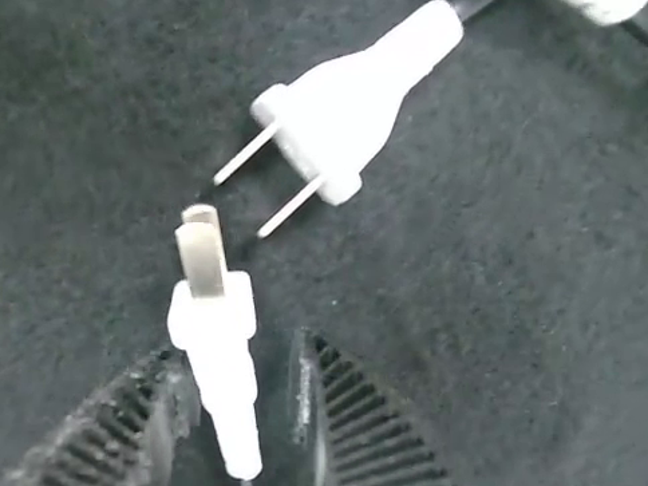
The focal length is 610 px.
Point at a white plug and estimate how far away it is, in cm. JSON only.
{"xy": [330, 119], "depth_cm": 10.7}
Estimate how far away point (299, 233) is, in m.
0.121
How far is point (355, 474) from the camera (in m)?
0.089
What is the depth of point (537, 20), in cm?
12.2
